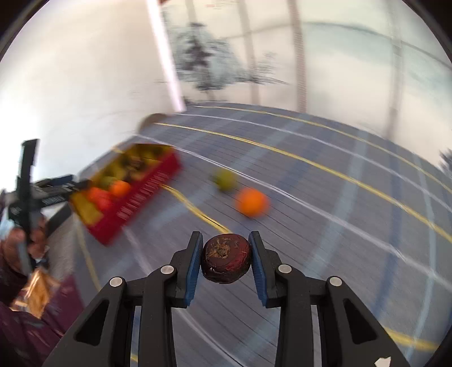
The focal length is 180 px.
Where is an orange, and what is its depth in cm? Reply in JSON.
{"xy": [251, 203], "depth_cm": 22.6}
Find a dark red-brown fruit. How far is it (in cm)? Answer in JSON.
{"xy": [226, 254], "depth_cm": 9.7}
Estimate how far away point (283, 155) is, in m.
0.343
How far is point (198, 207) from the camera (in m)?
0.269
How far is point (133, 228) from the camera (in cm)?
25.3
